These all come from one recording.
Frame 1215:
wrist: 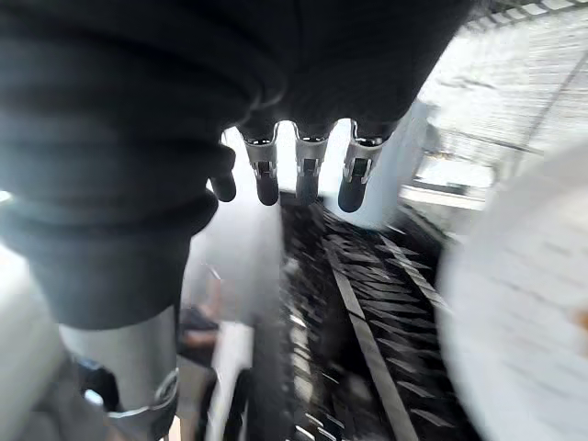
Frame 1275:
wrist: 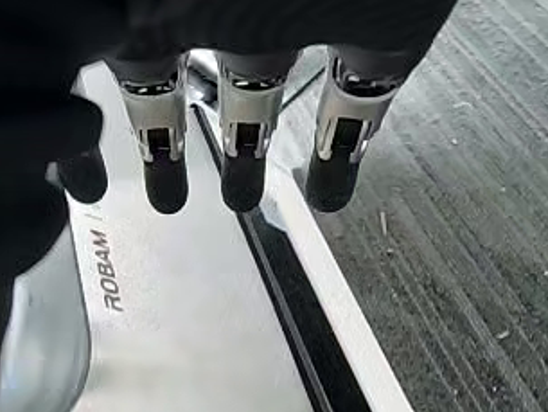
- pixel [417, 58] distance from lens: 11.6 cm
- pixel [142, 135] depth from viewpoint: 16.1 cm
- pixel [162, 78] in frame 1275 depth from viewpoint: 12.5 cm
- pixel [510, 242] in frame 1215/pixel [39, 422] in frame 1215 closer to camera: pixel [39, 422] in frame 1215
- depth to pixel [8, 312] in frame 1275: 6.9 cm
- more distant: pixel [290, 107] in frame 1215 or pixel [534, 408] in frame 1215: pixel [534, 408] in frame 1215
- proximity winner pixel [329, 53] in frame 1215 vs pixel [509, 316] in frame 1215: pixel [329, 53] in frame 1215
